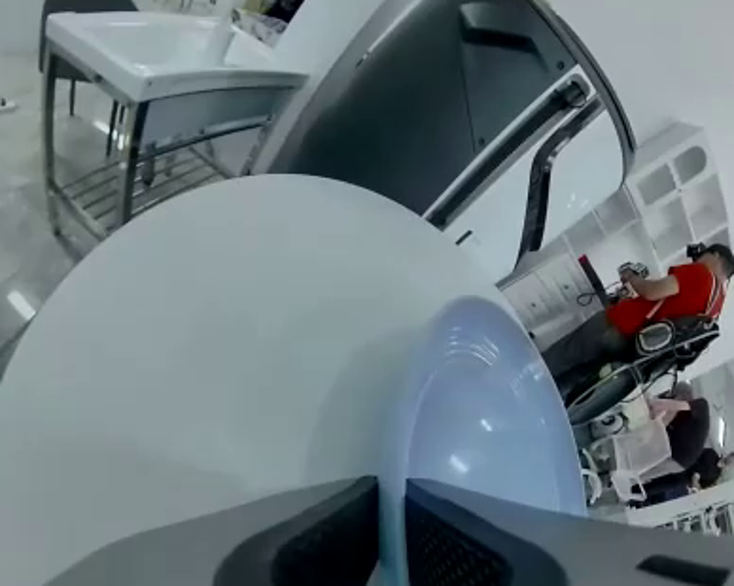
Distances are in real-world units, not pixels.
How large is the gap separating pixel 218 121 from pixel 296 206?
0.828m

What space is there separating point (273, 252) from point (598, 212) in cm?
207.8

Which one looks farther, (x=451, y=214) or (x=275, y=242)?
(x=451, y=214)

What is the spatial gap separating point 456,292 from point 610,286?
227.7 centimetres

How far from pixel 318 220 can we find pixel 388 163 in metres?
0.512

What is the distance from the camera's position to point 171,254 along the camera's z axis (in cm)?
11.4

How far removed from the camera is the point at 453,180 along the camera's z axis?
622 millimetres

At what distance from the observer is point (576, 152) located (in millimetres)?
528

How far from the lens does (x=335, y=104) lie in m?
0.626

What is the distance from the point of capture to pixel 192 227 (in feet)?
0.420

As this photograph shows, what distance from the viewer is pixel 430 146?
1.939 feet

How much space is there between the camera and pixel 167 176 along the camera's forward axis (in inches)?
40.27

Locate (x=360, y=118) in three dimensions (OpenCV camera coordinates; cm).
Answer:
(-1.7, -38.8, 59.8)

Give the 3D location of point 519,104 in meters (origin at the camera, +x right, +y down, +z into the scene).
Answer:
(0.299, -0.393, 0.499)

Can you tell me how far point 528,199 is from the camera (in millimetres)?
613

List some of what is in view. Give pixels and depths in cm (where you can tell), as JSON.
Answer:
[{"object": "plate", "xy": [481, 414]}, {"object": "white tabletop", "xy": [190, 350], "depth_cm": 10.0}]

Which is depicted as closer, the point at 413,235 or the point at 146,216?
the point at 146,216
